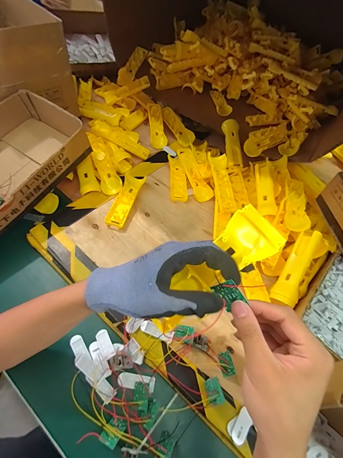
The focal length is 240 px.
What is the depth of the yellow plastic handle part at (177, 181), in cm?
64.4
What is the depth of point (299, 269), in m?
0.455
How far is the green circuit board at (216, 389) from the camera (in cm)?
37.1
